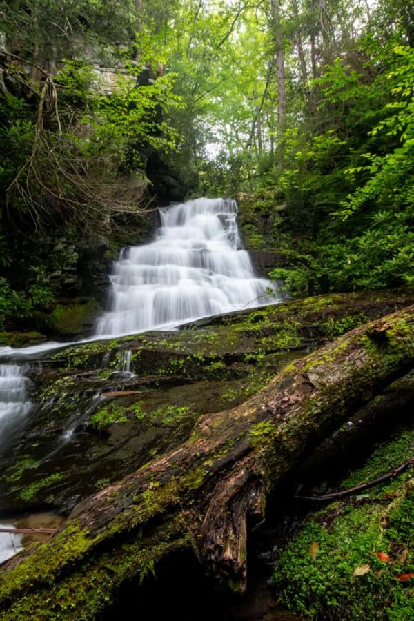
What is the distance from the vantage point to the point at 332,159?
791 centimetres

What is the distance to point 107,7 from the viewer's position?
7875mm

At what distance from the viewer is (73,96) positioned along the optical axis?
7570 mm

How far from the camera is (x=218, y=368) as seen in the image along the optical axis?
14.9ft

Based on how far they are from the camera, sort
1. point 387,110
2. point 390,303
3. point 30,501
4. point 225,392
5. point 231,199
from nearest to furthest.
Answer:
point 30,501, point 225,392, point 390,303, point 387,110, point 231,199

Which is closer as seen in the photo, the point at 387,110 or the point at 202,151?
the point at 387,110

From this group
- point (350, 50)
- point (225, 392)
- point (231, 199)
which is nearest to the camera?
point (225, 392)

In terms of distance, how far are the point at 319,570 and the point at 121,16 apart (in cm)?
1195

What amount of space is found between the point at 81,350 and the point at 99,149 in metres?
5.99

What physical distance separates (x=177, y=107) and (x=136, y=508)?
16963 mm

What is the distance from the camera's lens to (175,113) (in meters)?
15.9

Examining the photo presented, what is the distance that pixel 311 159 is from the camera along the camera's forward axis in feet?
29.6

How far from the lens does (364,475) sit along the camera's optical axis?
194 centimetres

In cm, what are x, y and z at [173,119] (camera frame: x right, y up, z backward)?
(-184, 1051, -1598)

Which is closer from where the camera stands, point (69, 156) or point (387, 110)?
point (69, 156)

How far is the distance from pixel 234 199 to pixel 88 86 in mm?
8369

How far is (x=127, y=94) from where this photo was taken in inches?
398

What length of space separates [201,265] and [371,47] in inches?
298

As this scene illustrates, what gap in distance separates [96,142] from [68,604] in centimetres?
954

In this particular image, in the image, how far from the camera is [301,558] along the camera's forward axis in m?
1.52

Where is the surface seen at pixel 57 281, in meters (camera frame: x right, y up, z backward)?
(-4.42, 0.85, -8.58)

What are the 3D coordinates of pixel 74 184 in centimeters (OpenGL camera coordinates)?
(-231, 219, -505)

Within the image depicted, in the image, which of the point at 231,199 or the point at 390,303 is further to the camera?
the point at 231,199
